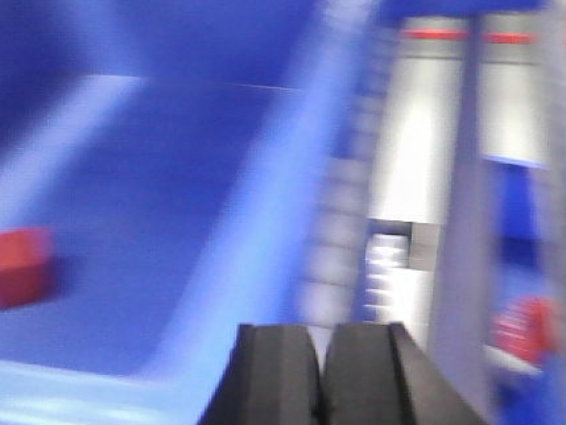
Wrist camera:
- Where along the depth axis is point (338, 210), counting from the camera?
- It's roughly 44.8 cm from the lens.
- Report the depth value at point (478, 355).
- That's 33.9 cm.
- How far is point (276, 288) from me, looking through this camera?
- Roughly 20.8 cm.
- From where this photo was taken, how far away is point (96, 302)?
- Point (96, 302) sits about 42.6 cm away.
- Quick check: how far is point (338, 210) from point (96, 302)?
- I'd say 16.8 cm.
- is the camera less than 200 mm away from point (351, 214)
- No
